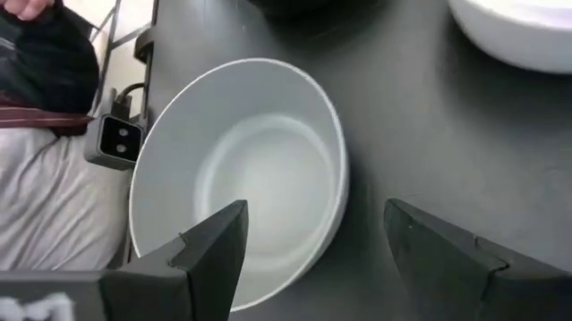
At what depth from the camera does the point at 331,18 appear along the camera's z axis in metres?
0.251

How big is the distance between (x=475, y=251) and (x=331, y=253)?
14.2cm

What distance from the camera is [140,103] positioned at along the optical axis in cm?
33.7

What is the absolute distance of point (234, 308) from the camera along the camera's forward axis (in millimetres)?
147

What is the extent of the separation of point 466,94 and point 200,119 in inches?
7.58

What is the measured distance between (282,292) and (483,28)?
20.6cm

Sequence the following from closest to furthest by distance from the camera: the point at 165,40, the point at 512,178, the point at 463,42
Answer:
the point at 512,178 < the point at 463,42 < the point at 165,40

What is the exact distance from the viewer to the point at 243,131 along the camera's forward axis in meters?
0.252

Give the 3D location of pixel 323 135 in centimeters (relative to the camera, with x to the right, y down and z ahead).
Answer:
(2.7, -1.8, 21.0)

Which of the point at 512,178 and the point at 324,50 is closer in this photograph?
the point at 512,178

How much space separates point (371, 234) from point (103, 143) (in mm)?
257

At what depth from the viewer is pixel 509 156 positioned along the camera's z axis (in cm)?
16.6

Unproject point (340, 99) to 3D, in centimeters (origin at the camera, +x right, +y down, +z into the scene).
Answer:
(4.3, -4.8, 22.7)

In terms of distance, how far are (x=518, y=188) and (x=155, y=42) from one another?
396mm

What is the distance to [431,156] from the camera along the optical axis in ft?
0.611

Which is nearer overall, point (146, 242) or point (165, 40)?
point (146, 242)

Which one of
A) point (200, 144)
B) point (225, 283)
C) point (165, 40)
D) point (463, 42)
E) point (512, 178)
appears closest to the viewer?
point (225, 283)

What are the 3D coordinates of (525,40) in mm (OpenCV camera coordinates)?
(116, -58, 138)

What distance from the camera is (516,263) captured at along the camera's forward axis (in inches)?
2.33

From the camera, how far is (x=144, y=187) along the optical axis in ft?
0.708

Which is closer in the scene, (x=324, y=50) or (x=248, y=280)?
(x=248, y=280)

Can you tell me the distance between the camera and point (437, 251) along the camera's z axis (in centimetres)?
7.3

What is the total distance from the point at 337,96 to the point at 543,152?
13.4 cm
